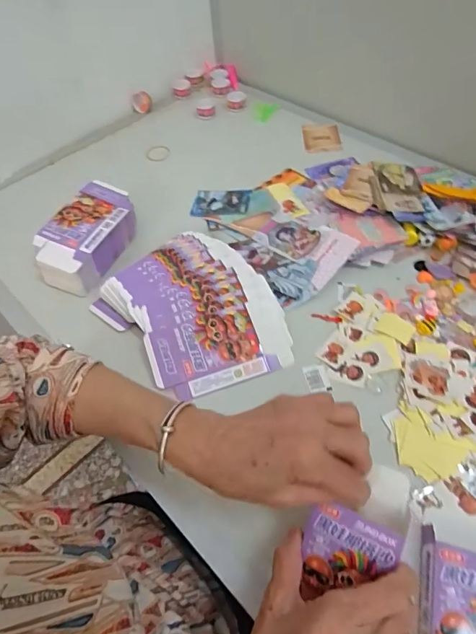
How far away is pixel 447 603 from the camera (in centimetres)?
29.4

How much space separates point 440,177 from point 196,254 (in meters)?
0.402

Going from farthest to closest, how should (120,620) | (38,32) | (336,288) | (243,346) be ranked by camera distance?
1. (38,32)
2. (336,288)
3. (243,346)
4. (120,620)

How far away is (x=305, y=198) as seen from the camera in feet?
1.955

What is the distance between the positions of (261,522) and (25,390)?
233 millimetres

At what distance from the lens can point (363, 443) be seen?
281mm

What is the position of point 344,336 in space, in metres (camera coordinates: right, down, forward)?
(0.122, 0.022, 0.457)

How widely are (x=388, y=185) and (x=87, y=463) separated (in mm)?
942

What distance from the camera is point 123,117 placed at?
0.777 metres

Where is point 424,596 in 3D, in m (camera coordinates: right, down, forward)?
(0.143, 0.215, 0.308)

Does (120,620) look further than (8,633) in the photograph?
Yes

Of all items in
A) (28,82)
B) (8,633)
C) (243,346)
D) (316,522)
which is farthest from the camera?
(28,82)

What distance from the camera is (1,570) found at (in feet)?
0.672

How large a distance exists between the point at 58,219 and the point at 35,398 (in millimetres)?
292

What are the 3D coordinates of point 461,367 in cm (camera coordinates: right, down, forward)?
(23.0, 5.2, 41.3)

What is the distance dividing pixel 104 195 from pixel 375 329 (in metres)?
0.397

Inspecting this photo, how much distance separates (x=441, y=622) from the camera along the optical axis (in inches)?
11.29

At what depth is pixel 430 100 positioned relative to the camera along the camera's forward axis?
1.922ft

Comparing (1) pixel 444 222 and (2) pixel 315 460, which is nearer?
(2) pixel 315 460

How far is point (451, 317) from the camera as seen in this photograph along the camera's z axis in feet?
1.514

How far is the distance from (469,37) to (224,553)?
0.659m

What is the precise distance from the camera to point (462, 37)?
50.8 cm

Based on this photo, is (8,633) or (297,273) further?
(297,273)
